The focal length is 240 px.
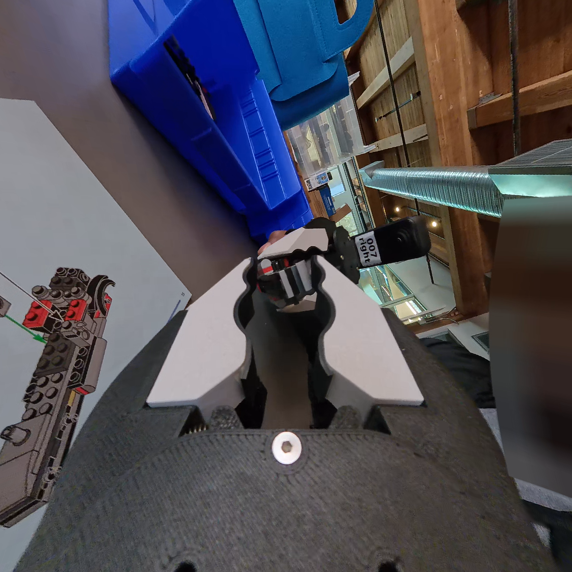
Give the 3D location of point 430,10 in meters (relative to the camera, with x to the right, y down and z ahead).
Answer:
(1.630, -3.097, 2.698)

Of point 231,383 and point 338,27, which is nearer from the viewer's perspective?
point 231,383

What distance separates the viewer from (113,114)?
0.171 meters

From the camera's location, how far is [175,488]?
4.5 centimetres

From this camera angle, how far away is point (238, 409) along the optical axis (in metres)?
0.187

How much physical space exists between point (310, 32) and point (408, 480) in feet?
2.042

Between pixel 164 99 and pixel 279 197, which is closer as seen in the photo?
pixel 164 99

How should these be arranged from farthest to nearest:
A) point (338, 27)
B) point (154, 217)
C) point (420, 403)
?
point (338, 27), point (154, 217), point (420, 403)

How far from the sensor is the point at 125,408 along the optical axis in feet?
0.201

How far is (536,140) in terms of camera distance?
2630 mm

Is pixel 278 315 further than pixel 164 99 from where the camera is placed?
Yes

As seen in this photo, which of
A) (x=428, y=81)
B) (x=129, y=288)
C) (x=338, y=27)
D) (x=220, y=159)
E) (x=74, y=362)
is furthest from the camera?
(x=428, y=81)

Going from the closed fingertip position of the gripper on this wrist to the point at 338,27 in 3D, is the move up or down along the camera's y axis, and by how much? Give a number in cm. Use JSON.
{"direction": "up", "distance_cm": 44.2}

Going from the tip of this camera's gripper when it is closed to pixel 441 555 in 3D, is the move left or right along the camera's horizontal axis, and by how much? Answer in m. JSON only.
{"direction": "right", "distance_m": 0.024}

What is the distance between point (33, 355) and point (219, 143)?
0.705 feet

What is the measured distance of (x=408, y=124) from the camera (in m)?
4.863

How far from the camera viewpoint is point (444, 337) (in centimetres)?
437.6

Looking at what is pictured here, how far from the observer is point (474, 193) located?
245.7 centimetres

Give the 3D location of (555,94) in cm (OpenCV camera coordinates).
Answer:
(227.9, -161.8, 203.2)

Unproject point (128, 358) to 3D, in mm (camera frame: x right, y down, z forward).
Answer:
(-76, 35, 115)

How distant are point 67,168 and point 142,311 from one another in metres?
0.080

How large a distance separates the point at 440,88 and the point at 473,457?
4.275 m

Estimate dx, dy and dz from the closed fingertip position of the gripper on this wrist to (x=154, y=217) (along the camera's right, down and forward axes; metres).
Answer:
(-0.095, -0.033, 0.021)

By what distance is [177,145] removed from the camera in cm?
23.1

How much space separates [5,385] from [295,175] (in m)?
0.344

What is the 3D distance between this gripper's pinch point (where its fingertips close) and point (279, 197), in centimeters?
21.6

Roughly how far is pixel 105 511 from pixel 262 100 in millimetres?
499
